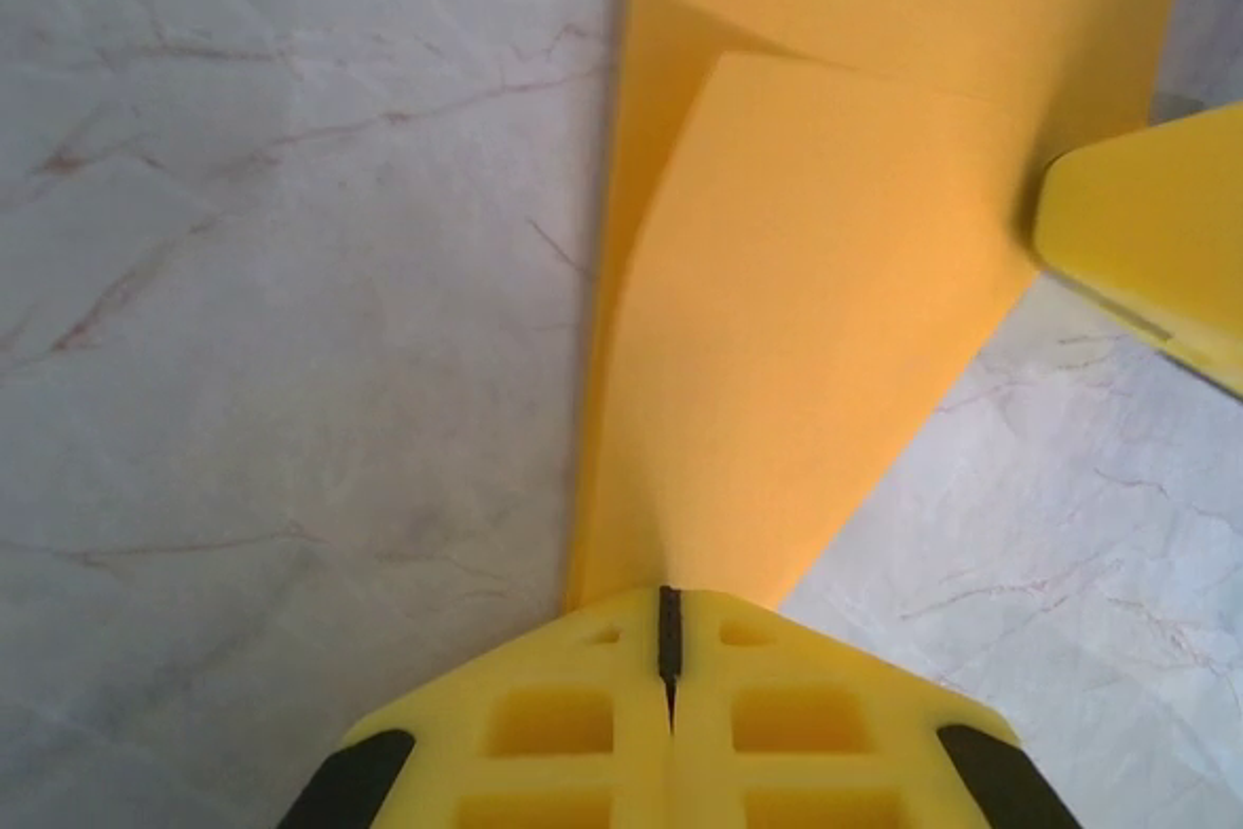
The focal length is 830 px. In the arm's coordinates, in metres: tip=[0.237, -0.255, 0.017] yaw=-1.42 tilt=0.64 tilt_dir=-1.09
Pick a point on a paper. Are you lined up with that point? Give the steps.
Paper: pixel (846, 259)
Spot straight below the gripper: (658, 626)
Offset right in the picture ≈ 0.026 m
Offset up in the picture ≈ 0.040 m
Picture right, in the arm's axes = (cos(yaw), sin(yaw)) = (cos(-1.42), sin(-1.42)) = (0.150, -0.989)
Picture up, in the arm's axes = (-sin(yaw), cos(yaw)) = (0.989, 0.150)
Move = offset right · picture right + offset up · picture up = 0.026 · (0.150, -0.989) + 0.040 · (0.989, 0.150) = (0.043, -0.020) m
Goal = tip + move = (0.237, -0.255) + (0.043, -0.020) = (0.280, -0.275) m
Length of the move = √(0.043² + (-0.020)²) = 0.047 m
Lined up (within 0.02 m)? 0.047 ≥ 0.02, so no
